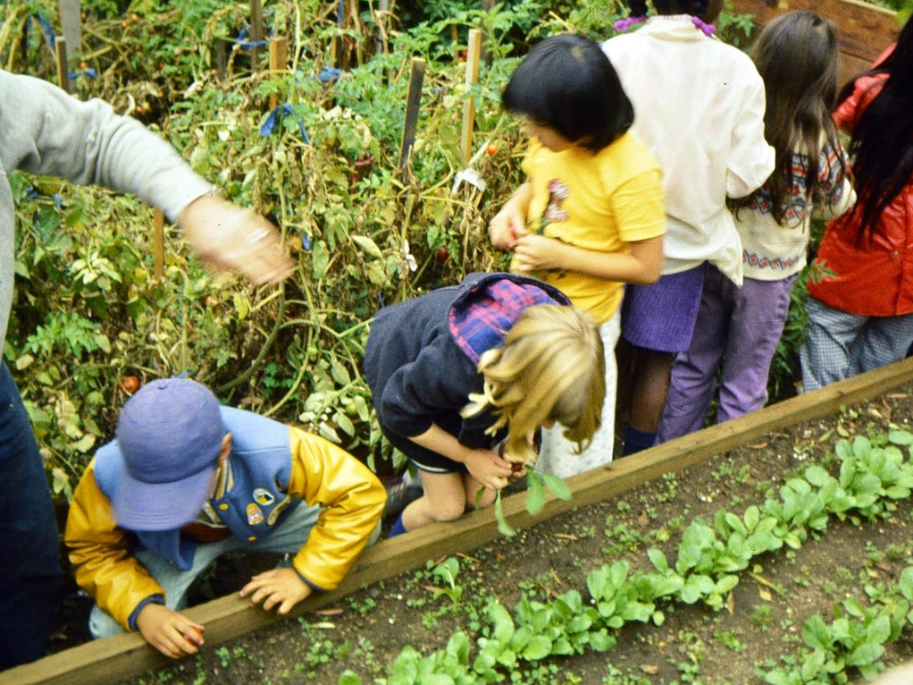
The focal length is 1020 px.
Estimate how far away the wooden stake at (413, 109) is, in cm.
339.5
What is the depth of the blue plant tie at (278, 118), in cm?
322.9
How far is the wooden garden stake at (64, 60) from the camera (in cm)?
387.5
